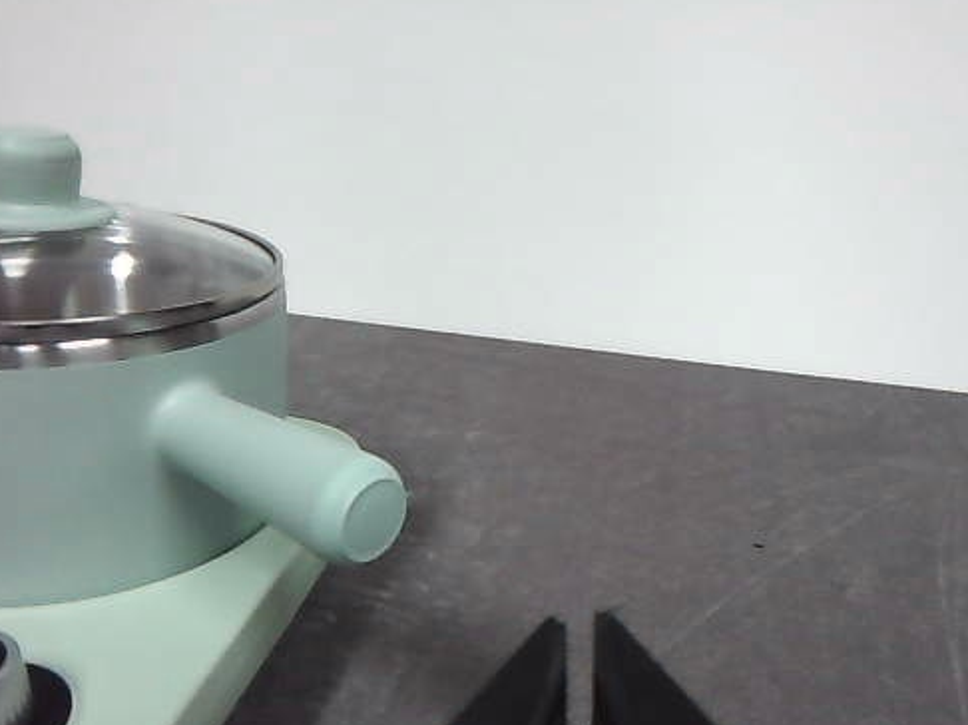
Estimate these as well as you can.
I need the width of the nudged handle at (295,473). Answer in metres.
Probably around 0.029 metres.
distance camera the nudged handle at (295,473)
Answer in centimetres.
About 24.8 centimetres.
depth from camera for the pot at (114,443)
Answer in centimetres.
Somewhere near 27.2 centimetres.
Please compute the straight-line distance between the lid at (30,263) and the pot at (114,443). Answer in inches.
Around 2.5 inches.
